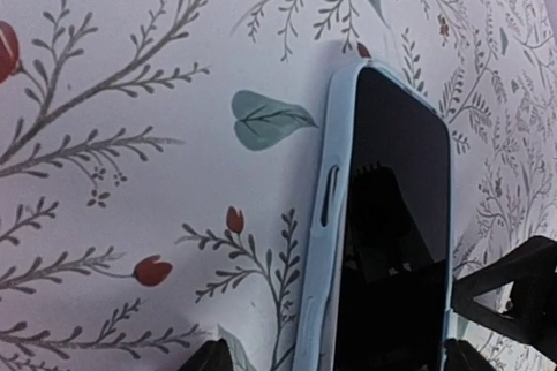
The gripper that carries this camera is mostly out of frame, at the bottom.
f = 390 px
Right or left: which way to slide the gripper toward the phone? It's right for the phone.
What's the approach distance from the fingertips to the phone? 2.5 centimeters forward.
